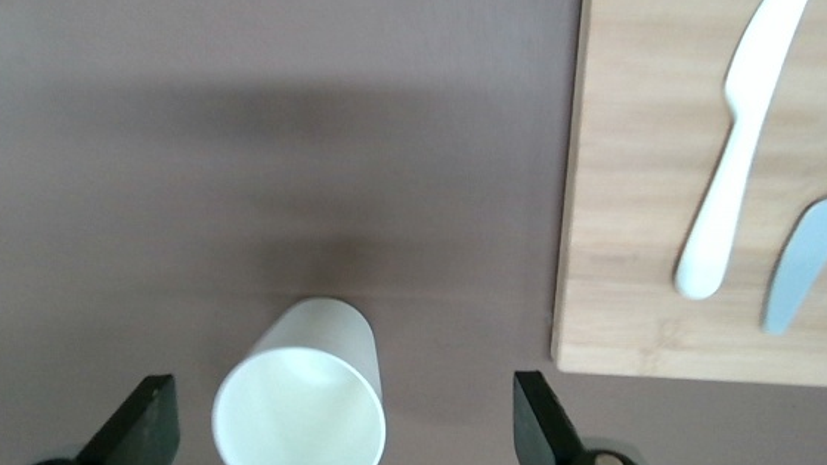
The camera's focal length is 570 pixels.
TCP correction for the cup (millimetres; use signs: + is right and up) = [-23, -86]
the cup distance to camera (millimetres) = 277
